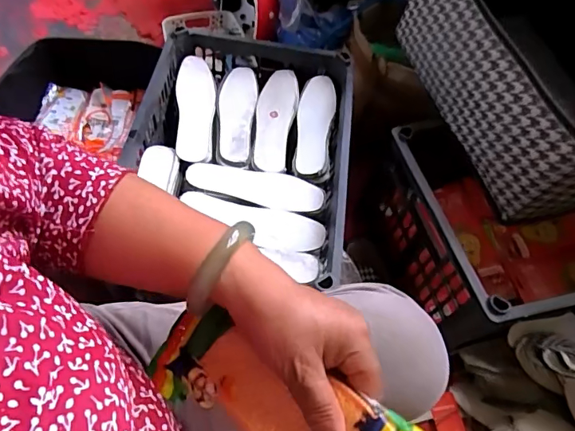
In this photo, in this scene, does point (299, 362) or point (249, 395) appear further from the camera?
point (249, 395)

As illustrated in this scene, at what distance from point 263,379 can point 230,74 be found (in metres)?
0.680

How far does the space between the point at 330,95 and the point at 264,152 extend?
16.5cm

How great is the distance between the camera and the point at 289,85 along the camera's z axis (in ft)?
2.808

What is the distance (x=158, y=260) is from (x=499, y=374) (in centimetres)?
68.9

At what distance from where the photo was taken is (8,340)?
20.2 centimetres

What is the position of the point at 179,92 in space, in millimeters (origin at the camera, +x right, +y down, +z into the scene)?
(-210, -236, 862)

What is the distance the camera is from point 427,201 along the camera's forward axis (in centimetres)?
73.2

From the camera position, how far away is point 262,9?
3.720ft

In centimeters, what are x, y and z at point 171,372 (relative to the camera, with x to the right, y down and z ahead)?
(-9.0, 12.0, 34.2)

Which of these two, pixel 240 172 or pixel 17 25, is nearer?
pixel 240 172

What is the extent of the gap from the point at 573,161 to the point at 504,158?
9.9cm

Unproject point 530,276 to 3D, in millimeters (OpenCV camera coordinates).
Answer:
(455, 116, 930)

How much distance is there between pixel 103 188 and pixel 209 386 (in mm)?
161

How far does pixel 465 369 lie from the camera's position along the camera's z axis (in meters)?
0.810

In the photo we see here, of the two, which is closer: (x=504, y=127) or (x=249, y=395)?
(x=249, y=395)

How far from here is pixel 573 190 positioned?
0.638 metres

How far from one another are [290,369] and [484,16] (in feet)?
1.952

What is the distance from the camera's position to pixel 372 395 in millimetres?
282

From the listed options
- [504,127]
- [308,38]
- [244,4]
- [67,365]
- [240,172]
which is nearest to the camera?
[67,365]

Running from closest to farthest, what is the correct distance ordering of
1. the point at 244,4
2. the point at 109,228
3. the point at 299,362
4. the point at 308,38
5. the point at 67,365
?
the point at 67,365
the point at 299,362
the point at 109,228
the point at 308,38
the point at 244,4

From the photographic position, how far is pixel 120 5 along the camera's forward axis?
4.342ft

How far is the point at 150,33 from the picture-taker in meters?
1.233
